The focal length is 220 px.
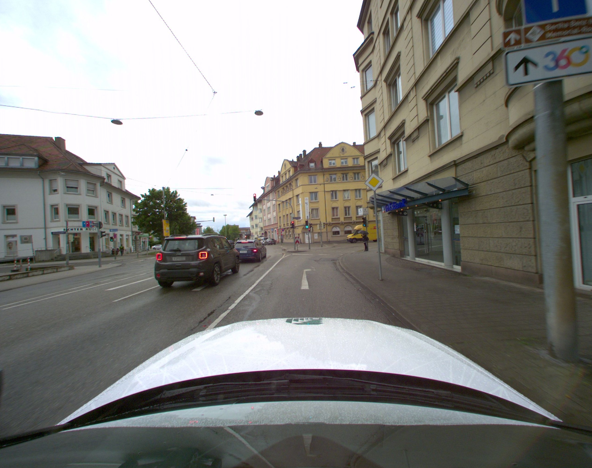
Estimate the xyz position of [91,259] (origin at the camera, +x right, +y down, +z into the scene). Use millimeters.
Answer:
(-24569, 2995, 27733)

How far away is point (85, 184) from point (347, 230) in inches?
1736

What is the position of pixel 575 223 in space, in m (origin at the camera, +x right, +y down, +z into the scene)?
(5.50, -0.21, 4.27)

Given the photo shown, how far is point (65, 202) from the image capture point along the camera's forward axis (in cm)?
2899

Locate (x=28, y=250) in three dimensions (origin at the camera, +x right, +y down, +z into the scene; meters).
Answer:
(-32.86, 1.99, 28.46)

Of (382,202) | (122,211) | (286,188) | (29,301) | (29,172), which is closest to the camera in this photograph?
(29,301)

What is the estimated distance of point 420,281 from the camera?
620 centimetres

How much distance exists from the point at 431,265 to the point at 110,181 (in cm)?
4733

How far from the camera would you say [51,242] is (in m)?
29.0

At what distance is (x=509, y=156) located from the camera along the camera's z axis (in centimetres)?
534

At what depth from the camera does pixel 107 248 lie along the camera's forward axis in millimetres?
35997

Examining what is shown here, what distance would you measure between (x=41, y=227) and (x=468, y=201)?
43.1m

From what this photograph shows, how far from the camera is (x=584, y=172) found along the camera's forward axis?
14.4ft

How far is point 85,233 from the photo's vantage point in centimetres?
3009

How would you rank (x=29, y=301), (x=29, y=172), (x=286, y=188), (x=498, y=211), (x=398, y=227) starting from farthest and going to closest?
(x=286, y=188)
(x=29, y=172)
(x=398, y=227)
(x=29, y=301)
(x=498, y=211)

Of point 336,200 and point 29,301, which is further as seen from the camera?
point 336,200

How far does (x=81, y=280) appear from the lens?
1065 cm

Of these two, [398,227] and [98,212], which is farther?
[98,212]

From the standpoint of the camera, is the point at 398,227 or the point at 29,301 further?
the point at 398,227

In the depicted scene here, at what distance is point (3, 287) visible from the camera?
10580 mm

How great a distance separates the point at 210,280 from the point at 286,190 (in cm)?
4476

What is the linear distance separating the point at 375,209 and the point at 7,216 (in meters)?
42.5

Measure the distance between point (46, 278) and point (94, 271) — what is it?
2574 mm
